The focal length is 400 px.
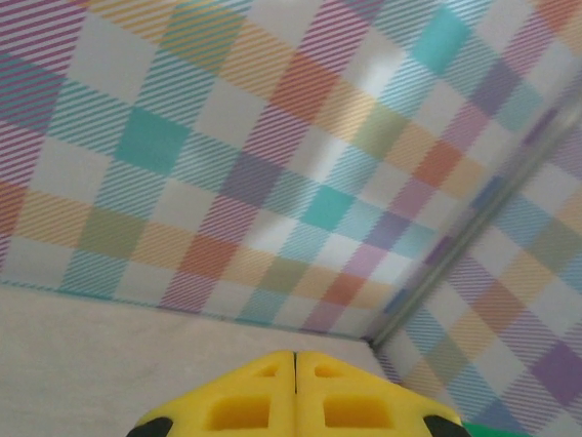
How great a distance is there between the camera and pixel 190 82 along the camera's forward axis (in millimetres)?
566

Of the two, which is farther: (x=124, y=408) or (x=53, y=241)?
(x=53, y=241)

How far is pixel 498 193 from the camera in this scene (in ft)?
2.98

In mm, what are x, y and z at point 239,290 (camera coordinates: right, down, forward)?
(-106, 148, 823)

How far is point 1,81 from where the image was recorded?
0.49 metres

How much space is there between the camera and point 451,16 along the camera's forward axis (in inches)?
25.28

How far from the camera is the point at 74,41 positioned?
0.49 meters

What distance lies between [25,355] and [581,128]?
107.7cm

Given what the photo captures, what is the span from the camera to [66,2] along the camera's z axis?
0.47m

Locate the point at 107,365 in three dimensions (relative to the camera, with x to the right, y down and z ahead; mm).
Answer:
(-274, 219, 595)

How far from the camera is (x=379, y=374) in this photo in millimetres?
952

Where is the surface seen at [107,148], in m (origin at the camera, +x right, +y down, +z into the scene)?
(-0.265, -0.101, 0.578)

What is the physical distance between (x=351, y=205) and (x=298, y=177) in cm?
14.2

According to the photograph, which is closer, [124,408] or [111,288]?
[124,408]

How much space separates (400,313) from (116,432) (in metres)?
0.73

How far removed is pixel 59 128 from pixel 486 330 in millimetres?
892

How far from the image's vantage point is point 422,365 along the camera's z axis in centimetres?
97.2

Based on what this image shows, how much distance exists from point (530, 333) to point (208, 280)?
654 millimetres

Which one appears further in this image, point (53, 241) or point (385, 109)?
point (385, 109)

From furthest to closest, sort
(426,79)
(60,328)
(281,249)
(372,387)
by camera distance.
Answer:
(281,249)
(426,79)
(60,328)
(372,387)

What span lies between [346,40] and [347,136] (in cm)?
16.1

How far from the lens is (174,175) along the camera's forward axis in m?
0.64

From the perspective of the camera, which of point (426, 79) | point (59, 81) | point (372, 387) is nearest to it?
point (372, 387)
